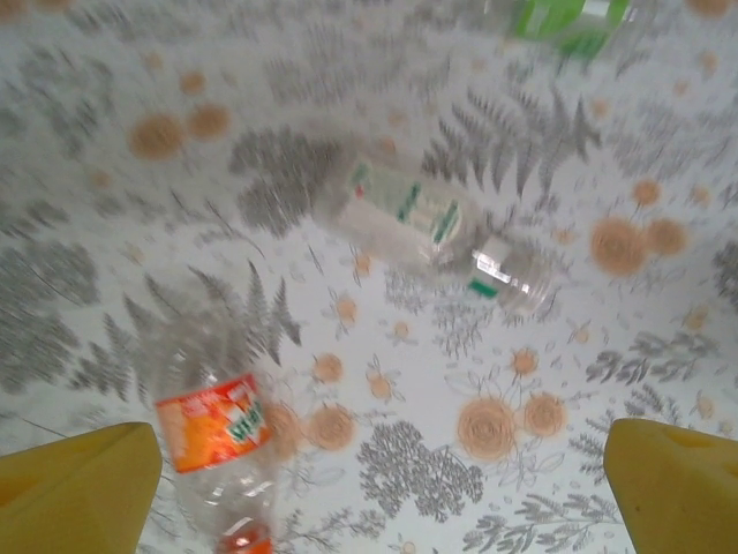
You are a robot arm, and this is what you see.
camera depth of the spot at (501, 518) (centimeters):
29.4
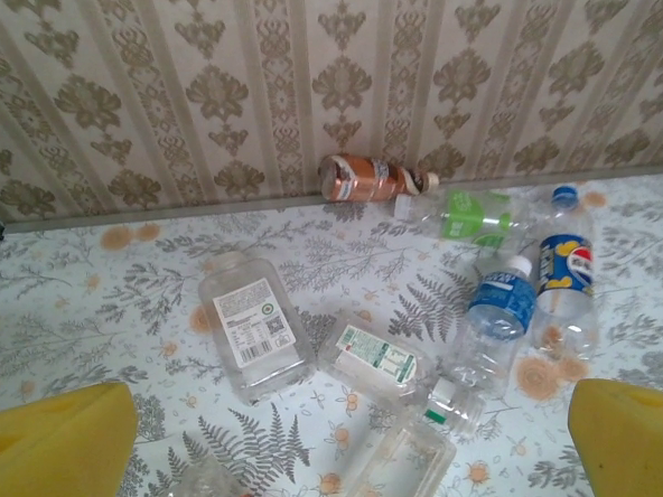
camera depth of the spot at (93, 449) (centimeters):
8.2
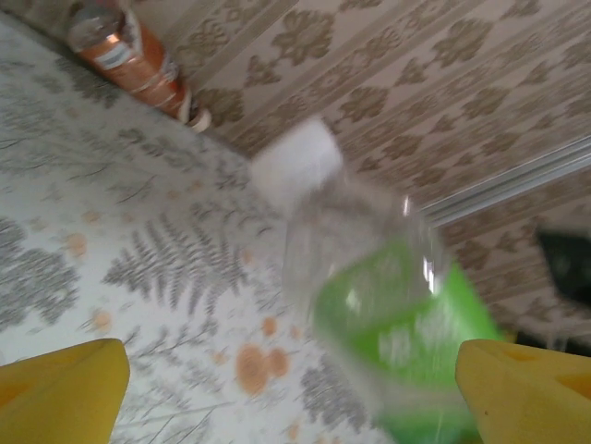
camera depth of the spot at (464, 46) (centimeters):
43.5
